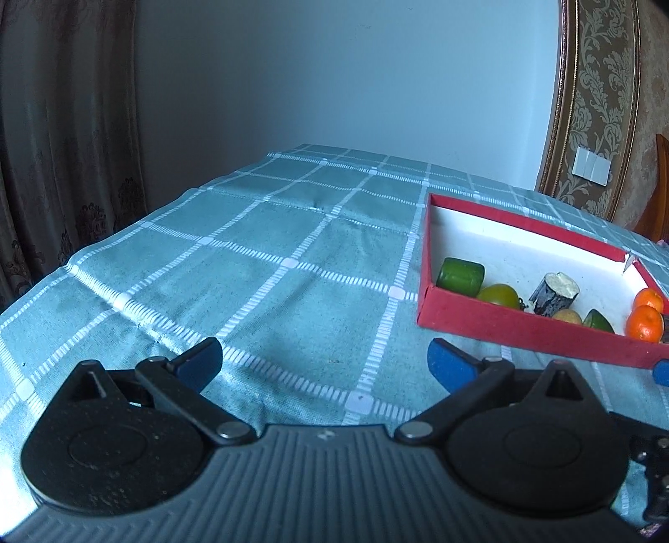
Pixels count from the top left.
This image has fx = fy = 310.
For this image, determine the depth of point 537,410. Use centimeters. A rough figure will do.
6 cm or so.
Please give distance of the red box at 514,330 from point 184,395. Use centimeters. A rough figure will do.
Close to 20 cm.
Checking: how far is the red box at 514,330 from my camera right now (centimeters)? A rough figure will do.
It's 18 cm away.
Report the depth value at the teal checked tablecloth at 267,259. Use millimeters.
Somewhere near 260 mm.
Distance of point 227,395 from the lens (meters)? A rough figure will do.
Estimated at 0.15 m.
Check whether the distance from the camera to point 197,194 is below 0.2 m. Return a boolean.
False
